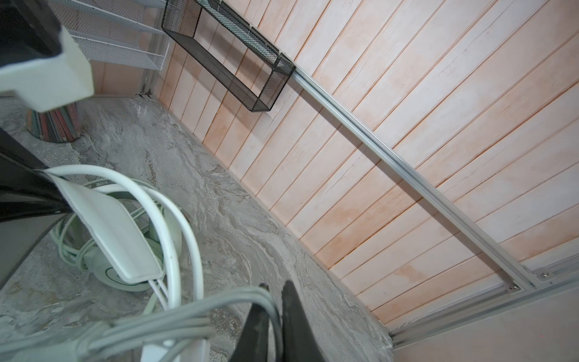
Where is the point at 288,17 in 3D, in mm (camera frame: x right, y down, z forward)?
(37, -404, 547)

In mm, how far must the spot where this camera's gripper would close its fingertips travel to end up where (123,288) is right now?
366

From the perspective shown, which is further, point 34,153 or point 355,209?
point 355,209

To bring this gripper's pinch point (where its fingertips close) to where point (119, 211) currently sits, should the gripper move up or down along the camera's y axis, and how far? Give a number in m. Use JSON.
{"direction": "up", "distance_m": 0.026}

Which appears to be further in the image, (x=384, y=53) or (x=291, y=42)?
(x=291, y=42)

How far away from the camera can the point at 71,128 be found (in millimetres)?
448

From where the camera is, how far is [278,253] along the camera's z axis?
0.592 m

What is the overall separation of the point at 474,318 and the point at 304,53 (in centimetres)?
79.3

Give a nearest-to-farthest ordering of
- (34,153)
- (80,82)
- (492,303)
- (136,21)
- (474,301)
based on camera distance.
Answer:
1. (80,82)
2. (34,153)
3. (492,303)
4. (474,301)
5. (136,21)

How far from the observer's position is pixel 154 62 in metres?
0.608

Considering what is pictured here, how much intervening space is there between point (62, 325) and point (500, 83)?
34.21 inches

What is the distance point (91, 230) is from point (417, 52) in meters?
0.631

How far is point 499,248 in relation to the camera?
46.6 cm

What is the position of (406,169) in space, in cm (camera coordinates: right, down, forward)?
(32.2, -1.8, 49.4)

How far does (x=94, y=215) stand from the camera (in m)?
0.131

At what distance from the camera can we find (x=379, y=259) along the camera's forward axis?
2.061 ft

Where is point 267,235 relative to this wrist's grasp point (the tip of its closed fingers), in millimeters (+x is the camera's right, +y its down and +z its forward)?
(-23, 116, 521)

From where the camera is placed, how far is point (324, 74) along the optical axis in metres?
0.553

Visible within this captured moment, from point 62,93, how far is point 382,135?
0.590 m

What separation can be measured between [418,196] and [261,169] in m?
0.468

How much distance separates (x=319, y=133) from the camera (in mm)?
601

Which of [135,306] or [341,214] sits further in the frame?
[341,214]

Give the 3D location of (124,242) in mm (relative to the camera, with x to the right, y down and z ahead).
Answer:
(-99, 40, 133)

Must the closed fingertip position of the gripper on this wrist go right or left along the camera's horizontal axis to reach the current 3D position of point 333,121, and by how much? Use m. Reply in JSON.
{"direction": "right", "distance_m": 0.166}

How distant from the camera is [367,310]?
2.140ft

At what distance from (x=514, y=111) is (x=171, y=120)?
36.39 inches

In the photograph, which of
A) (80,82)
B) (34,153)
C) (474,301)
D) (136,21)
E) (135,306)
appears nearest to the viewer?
(80,82)
